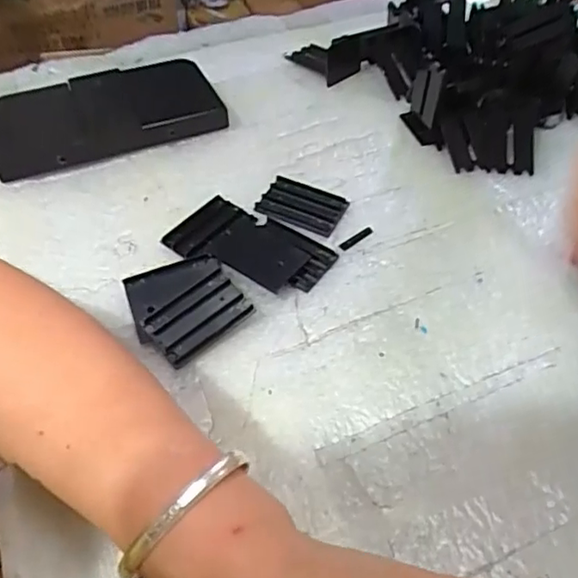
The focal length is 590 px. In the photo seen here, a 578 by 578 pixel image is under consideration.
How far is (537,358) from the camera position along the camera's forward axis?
321 millimetres

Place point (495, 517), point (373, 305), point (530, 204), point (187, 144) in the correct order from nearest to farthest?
1. point (495, 517)
2. point (373, 305)
3. point (530, 204)
4. point (187, 144)

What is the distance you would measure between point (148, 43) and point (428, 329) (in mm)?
371

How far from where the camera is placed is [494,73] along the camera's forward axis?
425 millimetres

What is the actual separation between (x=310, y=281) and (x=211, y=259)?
0.202 ft

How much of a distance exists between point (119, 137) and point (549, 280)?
12.35 inches

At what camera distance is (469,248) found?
37.3 centimetres

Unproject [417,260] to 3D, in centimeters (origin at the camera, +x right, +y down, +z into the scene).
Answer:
(8.1, -1.8, 37.0)

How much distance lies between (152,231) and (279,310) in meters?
0.10

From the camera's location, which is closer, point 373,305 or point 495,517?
point 495,517

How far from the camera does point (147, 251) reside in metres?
0.37

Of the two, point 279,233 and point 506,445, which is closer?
point 506,445

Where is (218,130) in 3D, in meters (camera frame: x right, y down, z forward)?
(-0.054, -0.121, 0.446)

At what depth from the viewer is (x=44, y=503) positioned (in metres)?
0.27

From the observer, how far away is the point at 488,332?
1.089 ft

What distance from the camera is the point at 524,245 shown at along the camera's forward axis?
37.5 cm

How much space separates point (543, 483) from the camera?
0.914ft

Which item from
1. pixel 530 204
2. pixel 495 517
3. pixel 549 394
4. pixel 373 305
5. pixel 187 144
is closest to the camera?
pixel 495 517

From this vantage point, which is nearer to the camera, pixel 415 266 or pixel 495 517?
pixel 495 517

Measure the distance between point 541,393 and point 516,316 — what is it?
48 millimetres

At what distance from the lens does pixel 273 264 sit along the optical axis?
1.172 feet

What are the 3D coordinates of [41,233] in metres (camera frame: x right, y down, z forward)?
(-0.162, -0.036, 0.384)

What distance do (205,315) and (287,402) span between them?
2.69 inches
